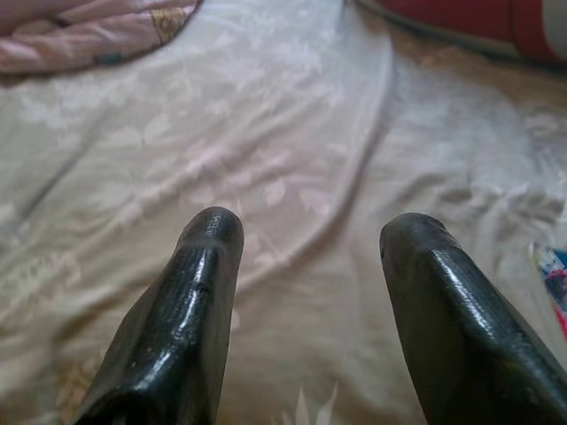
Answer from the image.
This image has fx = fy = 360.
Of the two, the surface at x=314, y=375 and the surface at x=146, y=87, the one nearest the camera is the surface at x=314, y=375.
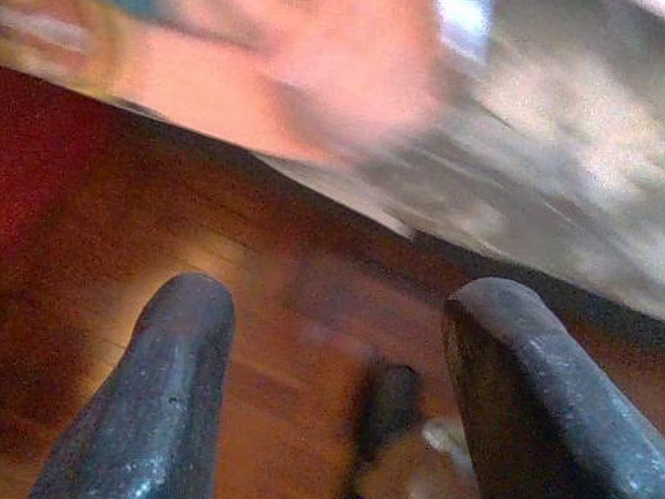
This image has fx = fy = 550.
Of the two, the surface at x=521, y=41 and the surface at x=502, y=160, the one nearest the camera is the surface at x=521, y=41.
